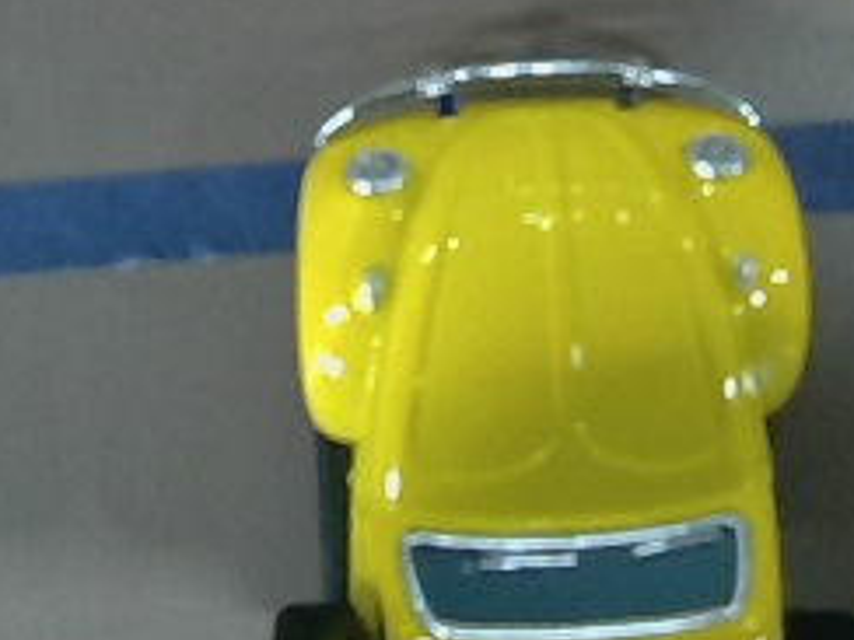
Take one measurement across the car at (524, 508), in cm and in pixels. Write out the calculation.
Real size ~ 3.7 cm
Edge pixels: (348, 508), (778, 508)
Size in pixels = 778 - 348 = 430 px
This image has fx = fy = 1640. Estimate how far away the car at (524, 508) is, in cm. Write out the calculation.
Distance = focal length * real size / size in pixels = 1640 * 3.7 / 430 = 14.1 cm
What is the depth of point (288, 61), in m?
0.174
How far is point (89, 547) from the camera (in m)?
0.184
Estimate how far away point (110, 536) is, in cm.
18.4
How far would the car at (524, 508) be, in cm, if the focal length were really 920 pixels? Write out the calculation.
Distance = focal length * real size / size in pixels = 920 * 3.7 / 430 = 7.9 cm
